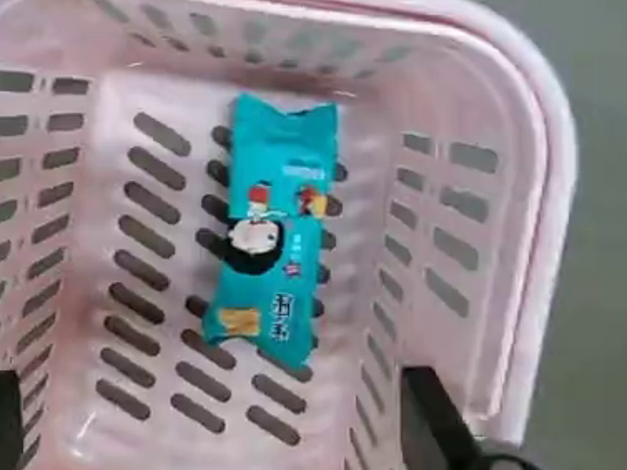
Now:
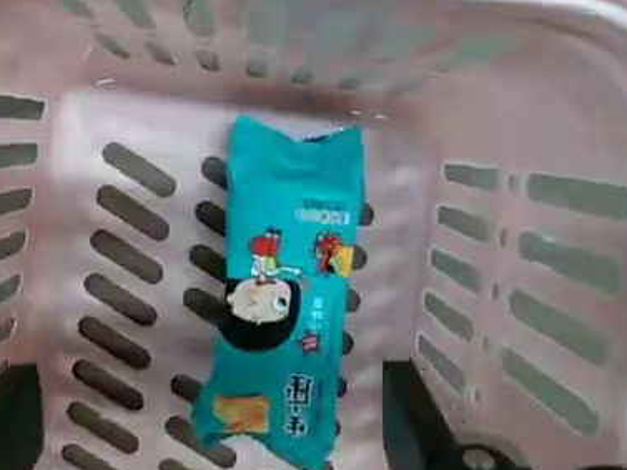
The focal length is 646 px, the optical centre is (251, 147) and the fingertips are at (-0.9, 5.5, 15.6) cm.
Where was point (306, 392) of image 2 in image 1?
[288, 307]
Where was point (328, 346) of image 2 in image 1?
[306, 272]
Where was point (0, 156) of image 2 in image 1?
[59, 123]
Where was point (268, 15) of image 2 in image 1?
[255, 29]
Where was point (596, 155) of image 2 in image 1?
[482, 129]
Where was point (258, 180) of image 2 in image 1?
[254, 143]
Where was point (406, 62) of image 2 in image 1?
[359, 58]
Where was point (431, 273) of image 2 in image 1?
[389, 219]
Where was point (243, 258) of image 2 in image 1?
[242, 203]
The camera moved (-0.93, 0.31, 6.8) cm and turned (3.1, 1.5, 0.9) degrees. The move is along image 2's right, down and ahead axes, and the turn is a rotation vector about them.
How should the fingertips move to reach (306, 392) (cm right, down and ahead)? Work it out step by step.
Match in image 1: (288, 307)
Lens distortion: small
Without the rotation = (288, 307) rotated by (-3.1, -1.5, -0.9) degrees = (274, 344)
Disparity in y = 344 - 392 = -48 px
Pixels from centre = 344 - 147 = 197 px
Depth = (focal length * move down - pixels from centre * move ahead) / disparity = (646 * 0.31 - 197 * 6.8) / (-48) = (200.26 - 1339.6) / (-48) = -1139.34 / (-48) = 23.7 cm
Right of the camera = (x - centre x) * depth / focal length = (306 - 251) * 23.7 / 646 = 2.0 cm
Down from the camera = (y - centre y) * depth / focal length = (392 - 147) * 23.7 / 646 = 9.0 cm
From the fingertips = (right, down, depth) - fingertips = (2.0, 9.0, 23.7) - (-0.9, 5.5, 15.6) = (2.9, 3.5, 8.1) cm
Between the fingers? no
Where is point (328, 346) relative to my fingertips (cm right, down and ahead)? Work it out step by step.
Match in image 1: (306, 272)
Lens distortion: small
Without the rotation = (306, 272) rotated by (-3.1, -1.5, -0.9) degrees = (292, 308)
Disparity in y = 308 - 346 = -38 px
Pixels from centre = 308 - 147 = 161 px
Depth = (focal length * move down - pixels from centre * move ahead) / disparity = (646 * 0.31 - 161 * 6.8) / (-38) = (200.26 - 1094.8) / (-38) = -894.54 / (-38) = 23.5 cm
Right of the camera = (x - centre x) * depth / focal length = (328 - 251) * 23.5 / 646 = 2.8 cm
Down from the camera = (y - centre y) * depth / focal length = (346 - 147) * 23.5 / 646 = 7.2 cm
From the fingertips = (right, down, depth) - fingertips = (2.8, 7.2, 23.5) - (-0.9, 5.5, 15.6) = (3.7, 1.7, 7.9) cm
Between the fingers? no
